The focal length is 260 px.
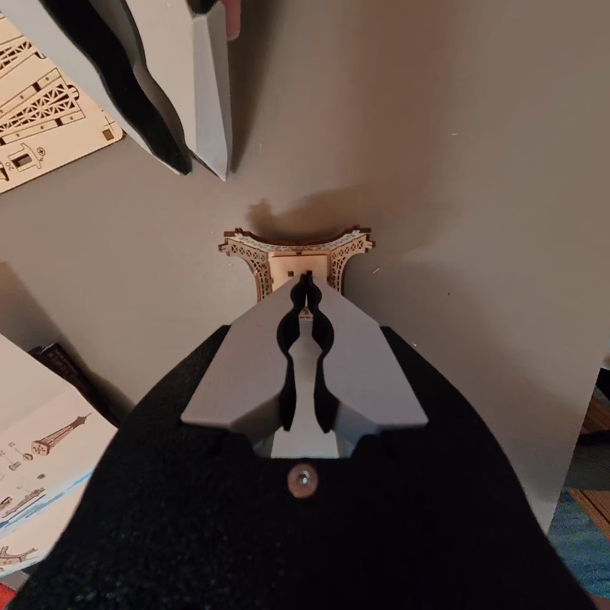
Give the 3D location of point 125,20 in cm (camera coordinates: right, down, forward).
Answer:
(-6.7, -10.6, 9.5)

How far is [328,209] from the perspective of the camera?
0.148 meters

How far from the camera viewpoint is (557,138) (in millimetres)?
131

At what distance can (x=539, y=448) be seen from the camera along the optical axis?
0.771 ft

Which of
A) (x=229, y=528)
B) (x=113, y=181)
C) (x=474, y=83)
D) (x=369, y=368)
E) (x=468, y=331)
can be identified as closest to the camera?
(x=229, y=528)

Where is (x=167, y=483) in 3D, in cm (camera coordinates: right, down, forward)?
(-2.7, 3.5, 5.1)

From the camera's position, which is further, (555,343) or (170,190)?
(555,343)

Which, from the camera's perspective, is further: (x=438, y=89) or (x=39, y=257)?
(x=39, y=257)

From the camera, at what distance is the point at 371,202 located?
0.146 meters

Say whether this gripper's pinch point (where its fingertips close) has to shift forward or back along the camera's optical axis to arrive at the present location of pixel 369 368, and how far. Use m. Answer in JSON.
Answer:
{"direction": "back", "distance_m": 0.073}

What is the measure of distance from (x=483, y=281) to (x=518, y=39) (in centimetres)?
11.7

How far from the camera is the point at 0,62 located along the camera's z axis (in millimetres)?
118

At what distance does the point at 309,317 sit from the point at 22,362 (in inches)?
7.44

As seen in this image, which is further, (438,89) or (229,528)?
(438,89)

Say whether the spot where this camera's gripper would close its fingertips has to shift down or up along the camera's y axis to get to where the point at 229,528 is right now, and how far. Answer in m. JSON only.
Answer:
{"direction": "down", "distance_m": 0.053}

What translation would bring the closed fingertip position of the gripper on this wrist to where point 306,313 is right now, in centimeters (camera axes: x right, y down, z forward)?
(0.1, 2.0, 1.1)

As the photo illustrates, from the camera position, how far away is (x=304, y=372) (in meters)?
0.200

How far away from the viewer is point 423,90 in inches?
4.85

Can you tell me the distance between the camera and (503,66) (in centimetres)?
11.9

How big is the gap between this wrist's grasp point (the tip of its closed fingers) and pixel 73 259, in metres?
0.147

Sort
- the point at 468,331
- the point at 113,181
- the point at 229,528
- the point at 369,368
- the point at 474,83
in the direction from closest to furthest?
1. the point at 229,528
2. the point at 369,368
3. the point at 474,83
4. the point at 113,181
5. the point at 468,331

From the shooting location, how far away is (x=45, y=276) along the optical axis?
0.546ft

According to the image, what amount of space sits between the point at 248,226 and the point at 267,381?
0.106 m

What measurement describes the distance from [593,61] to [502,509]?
0.191 meters

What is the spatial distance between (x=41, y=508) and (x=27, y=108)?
271 mm

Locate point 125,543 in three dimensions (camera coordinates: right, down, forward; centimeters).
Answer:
(-3.0, 3.9, 4.2)

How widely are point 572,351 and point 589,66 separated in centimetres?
17.3
